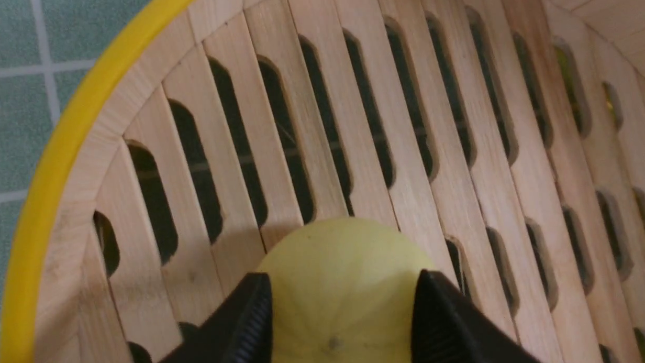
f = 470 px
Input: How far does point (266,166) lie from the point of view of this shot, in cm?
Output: Looks like 14.4 centimetres.
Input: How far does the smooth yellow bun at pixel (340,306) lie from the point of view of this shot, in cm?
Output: Looks like 10.6 centimetres.
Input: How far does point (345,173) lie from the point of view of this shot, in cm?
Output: Looks like 15.1 centimetres.
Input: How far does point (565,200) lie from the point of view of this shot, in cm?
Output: Looks like 16.5 centimetres.
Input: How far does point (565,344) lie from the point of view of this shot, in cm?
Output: Looks like 16.0 centimetres.
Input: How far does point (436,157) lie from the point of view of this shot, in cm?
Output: Looks like 15.7 centimetres.
